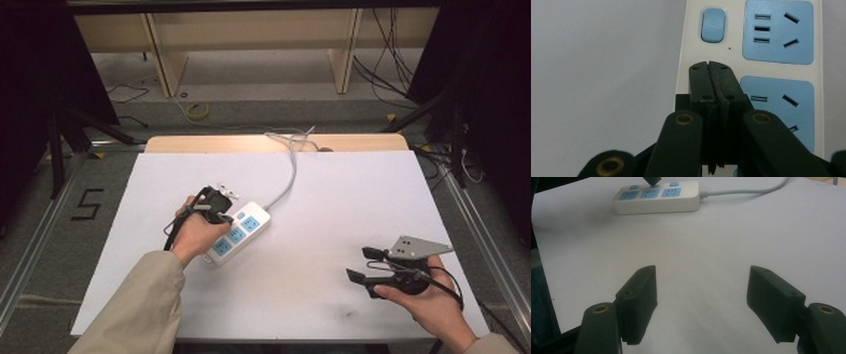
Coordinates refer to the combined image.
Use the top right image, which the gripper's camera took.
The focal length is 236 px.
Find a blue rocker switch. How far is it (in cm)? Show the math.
Location: (714, 26)
Edges: (702, 24), (724, 26)
Size in the image = √((724 - 702)² + (26 - 24)²) = 22 px
Physical size ≈ 1.1 cm
Distance = focal length × physical size / size in the image = 236 × 1.1 / 22 = 11.8 cm
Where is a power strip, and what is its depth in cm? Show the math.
Location: (778, 4)
Edges: (681, 51), (821, 51)
Size in the image = 821 - 681 = 140 px
Physical size ≈ 7.1 cm
Distance = focal length × physical size / size in the image = 236 × 7.1 / 140 = 12.0 cm
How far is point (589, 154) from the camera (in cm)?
14.5
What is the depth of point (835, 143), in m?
0.132
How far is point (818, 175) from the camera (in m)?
0.051
